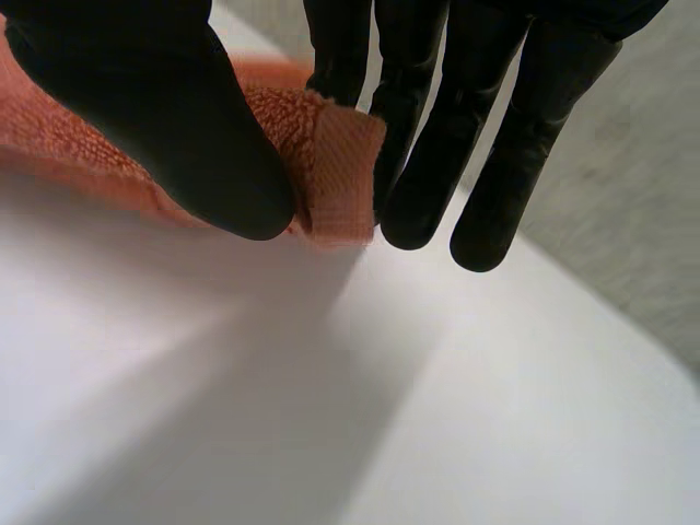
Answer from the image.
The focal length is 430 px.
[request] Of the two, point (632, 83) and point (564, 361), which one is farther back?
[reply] point (632, 83)
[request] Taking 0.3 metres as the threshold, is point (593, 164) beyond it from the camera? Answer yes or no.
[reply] Yes
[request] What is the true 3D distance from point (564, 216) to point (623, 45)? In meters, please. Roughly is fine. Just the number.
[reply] 0.19
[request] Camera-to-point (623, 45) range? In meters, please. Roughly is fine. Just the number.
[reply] 0.45
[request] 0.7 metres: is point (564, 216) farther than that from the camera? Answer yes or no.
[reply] No
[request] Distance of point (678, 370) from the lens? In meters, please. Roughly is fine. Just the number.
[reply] 0.46
